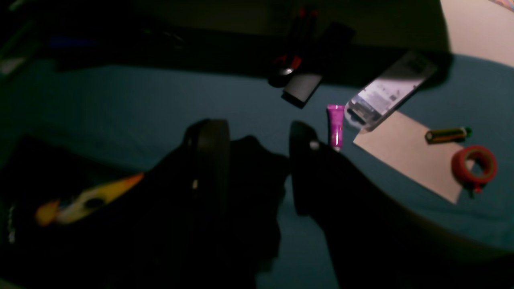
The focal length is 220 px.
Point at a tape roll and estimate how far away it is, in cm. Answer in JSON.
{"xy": [475, 153], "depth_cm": 26.8}
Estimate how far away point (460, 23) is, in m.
0.329
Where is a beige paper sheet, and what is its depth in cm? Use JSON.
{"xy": [395, 143], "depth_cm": 29.0}
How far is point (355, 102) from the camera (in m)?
0.302
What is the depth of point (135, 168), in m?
0.306
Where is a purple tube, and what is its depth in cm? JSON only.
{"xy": [336, 109], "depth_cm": 30.4}
